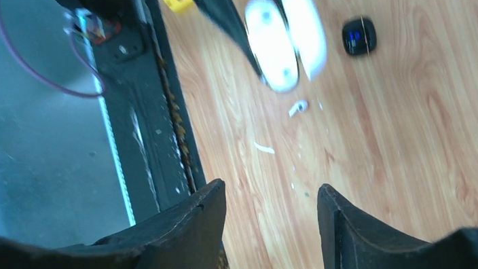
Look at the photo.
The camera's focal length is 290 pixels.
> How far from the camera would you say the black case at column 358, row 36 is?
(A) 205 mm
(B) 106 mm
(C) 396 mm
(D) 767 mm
C
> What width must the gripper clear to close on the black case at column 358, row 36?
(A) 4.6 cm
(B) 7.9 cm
A
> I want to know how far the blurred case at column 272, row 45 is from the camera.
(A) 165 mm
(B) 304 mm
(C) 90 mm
A
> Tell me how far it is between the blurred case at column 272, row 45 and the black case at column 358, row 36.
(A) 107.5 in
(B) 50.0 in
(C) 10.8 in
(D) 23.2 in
C
